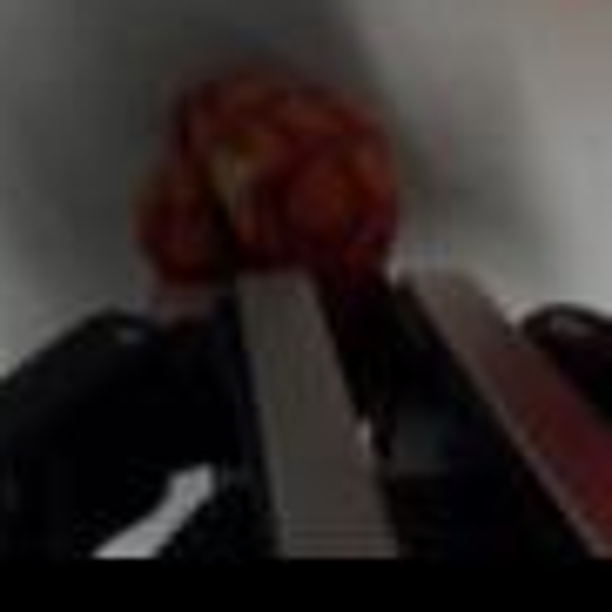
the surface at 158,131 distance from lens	6.5 inches.
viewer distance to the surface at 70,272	6.9 inches.
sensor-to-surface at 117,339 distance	4.2 inches.
